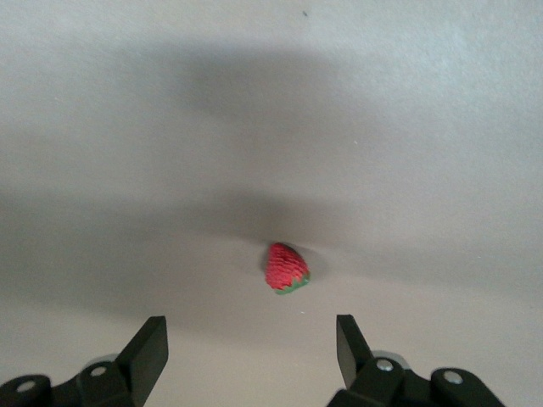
With the gripper as reference, the red strawberry at column 287, row 271 sits to the right.
The approach depth from the fingertips to the red strawberry at column 287, row 271 is about 7.5 centimeters.
